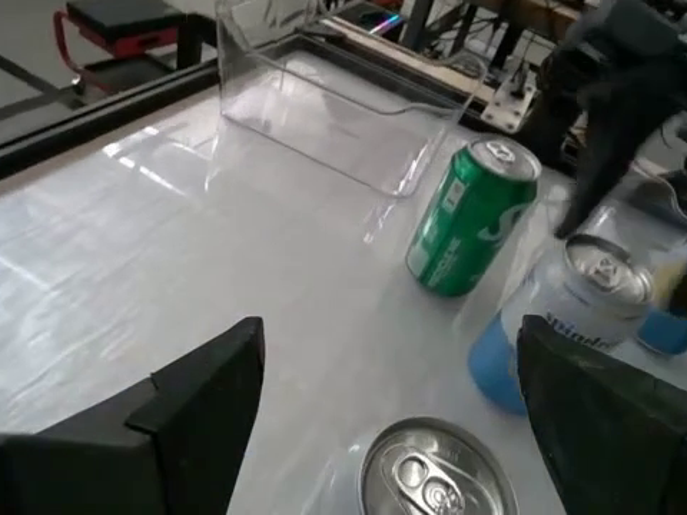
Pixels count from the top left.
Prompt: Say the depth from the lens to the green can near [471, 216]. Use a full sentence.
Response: Judging by eye, the green can near [471, 216] is 32.7 cm from the camera.

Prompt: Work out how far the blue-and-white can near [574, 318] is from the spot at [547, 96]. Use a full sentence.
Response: A string stretched from the blue-and-white can near [574, 318] to the spot at [547, 96] would measure 41.4 cm.

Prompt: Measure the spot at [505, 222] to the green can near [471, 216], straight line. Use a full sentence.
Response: The spot at [505, 222] and the green can near [471, 216] are 2.5 cm apart.

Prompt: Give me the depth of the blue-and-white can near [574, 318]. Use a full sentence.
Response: Measured from the camera, the blue-and-white can near [574, 318] is 25.1 cm away.

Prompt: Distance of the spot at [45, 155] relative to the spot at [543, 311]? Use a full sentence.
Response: The distance from the spot at [543, 311] to the spot at [45, 155] is 41.4 cm.

